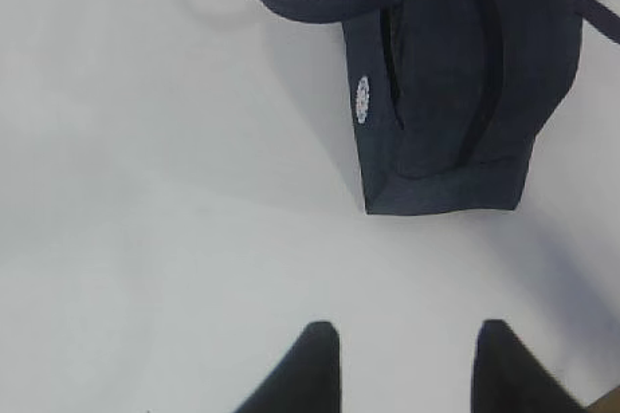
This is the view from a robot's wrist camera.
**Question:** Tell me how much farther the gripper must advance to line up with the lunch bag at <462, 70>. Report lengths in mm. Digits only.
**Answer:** 257

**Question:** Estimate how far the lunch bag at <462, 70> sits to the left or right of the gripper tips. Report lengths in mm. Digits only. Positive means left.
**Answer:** -33

